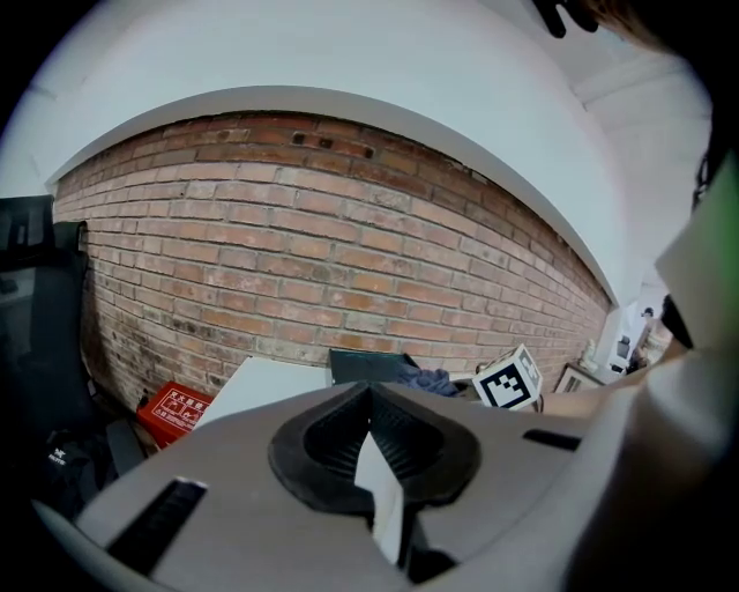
**Which sits in front relative to the camera, the point at <335, 372> or the point at <387, 296>?**
Pretty sure it's the point at <335, 372>.

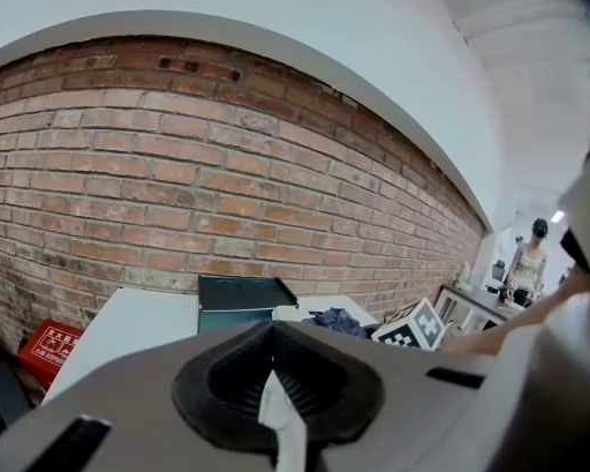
**Which sits in front relative to the camera, the point at <229, 111> or the point at <295, 329>?**
Pretty sure it's the point at <295, 329>.

